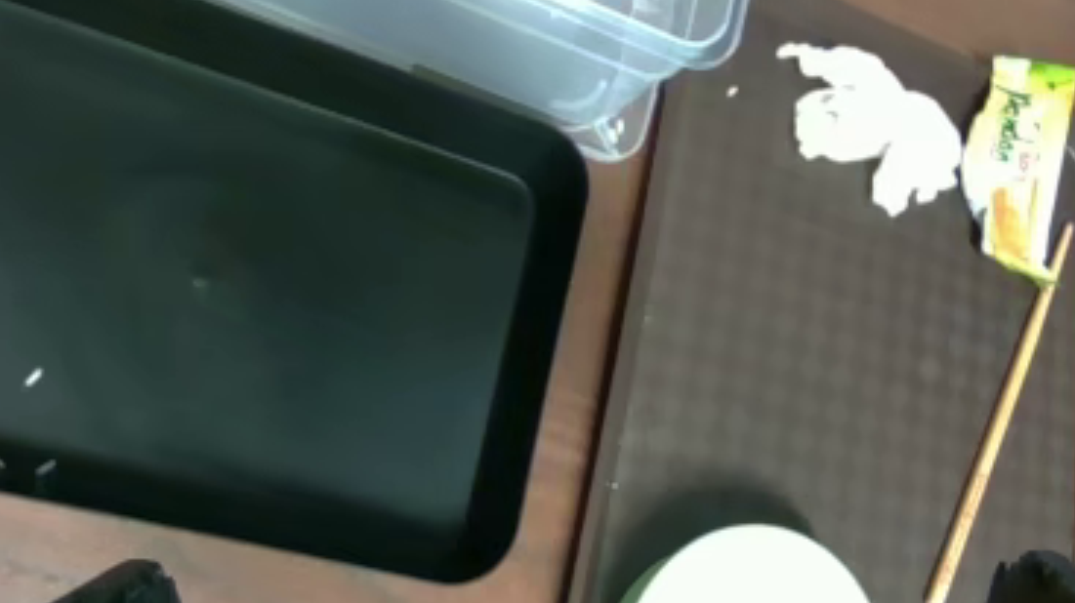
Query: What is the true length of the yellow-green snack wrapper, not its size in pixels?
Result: Approx. 4.5 inches
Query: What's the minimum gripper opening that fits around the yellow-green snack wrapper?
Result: Approx. 2.1 inches
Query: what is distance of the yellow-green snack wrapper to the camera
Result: Approx. 20.5 inches
